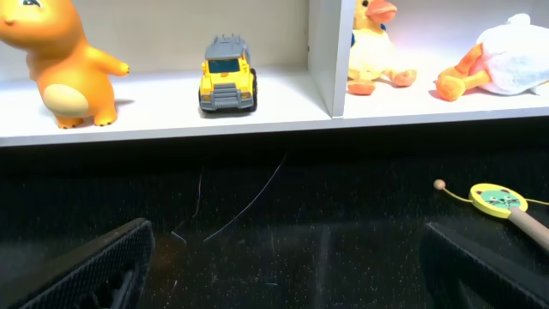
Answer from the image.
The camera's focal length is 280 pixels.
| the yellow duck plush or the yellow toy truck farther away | The yellow duck plush |
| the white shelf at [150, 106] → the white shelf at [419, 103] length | 321 millimetres |
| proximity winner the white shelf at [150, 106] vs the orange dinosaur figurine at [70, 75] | The orange dinosaur figurine |
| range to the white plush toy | 292 millimetres |
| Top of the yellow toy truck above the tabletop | 165 millimetres |
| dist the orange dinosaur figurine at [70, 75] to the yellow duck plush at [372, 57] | 343 millimetres |
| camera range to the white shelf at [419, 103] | 318 millimetres |
